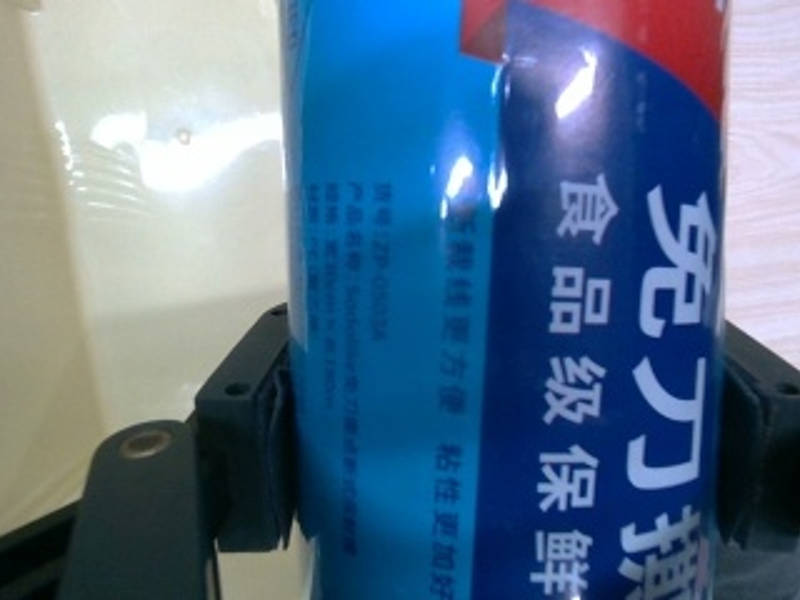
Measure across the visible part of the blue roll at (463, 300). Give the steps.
Real size: about 5.2 cm
Opposite edges: (291, 300), (721, 300)
Size in pixels = 721 - 291 = 430 px
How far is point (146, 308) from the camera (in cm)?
32.0
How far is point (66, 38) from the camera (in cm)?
29.2
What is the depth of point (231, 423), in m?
0.069
